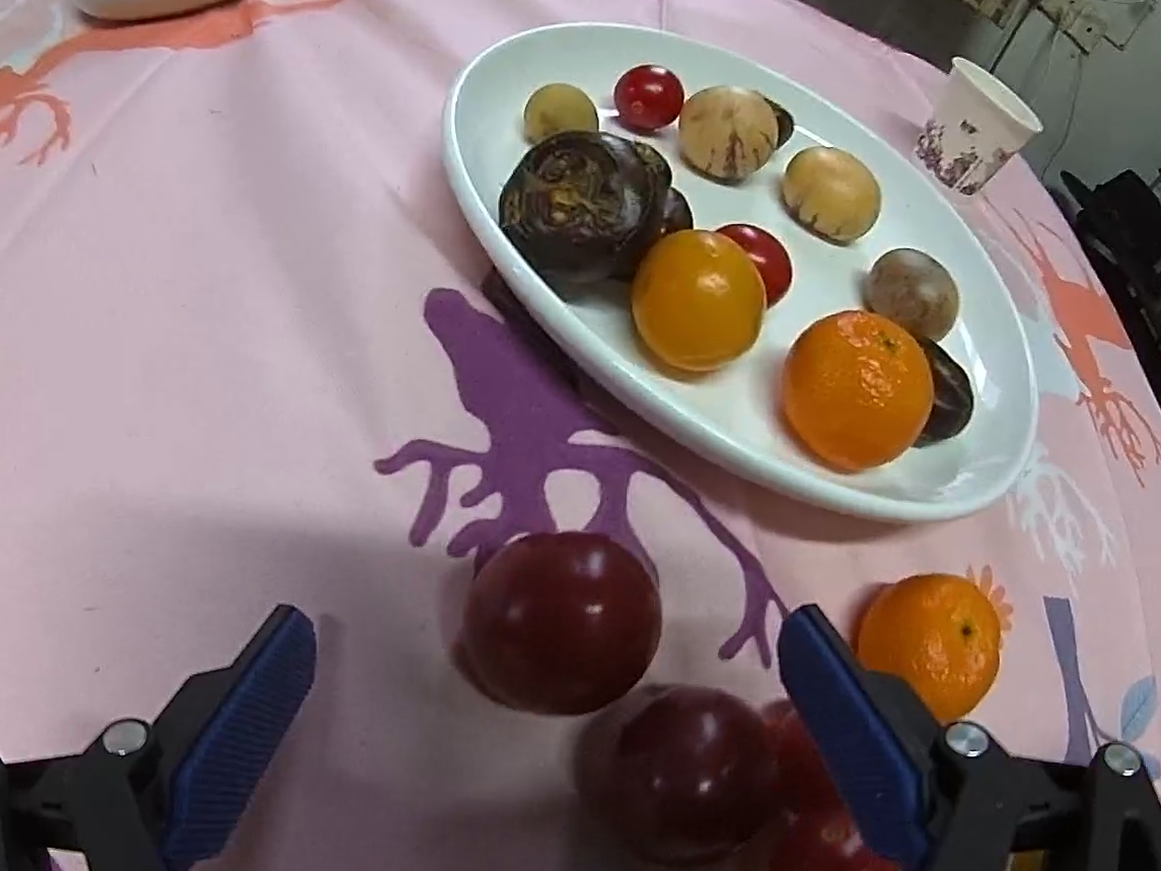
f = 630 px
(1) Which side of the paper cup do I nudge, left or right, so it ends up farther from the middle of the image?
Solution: left
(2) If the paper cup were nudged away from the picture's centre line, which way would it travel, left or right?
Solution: right
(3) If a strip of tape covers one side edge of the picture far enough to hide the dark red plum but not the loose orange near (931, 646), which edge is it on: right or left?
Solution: left
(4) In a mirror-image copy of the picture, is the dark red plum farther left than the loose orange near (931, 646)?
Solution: no
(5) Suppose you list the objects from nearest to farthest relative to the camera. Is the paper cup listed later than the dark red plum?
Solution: yes
